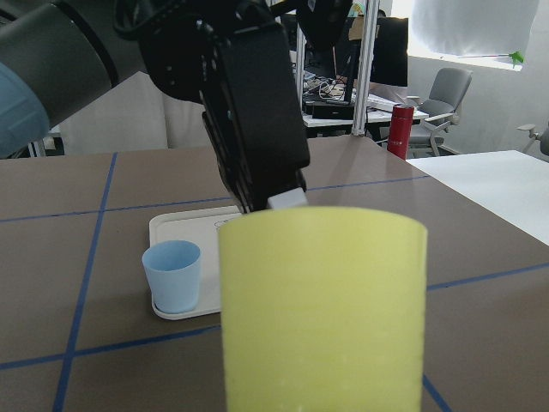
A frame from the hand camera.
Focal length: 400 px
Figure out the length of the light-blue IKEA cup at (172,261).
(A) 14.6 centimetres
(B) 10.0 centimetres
B
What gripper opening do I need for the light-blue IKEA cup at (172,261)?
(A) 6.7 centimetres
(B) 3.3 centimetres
A
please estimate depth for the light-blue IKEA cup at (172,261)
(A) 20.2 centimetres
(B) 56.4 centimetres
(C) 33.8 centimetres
B
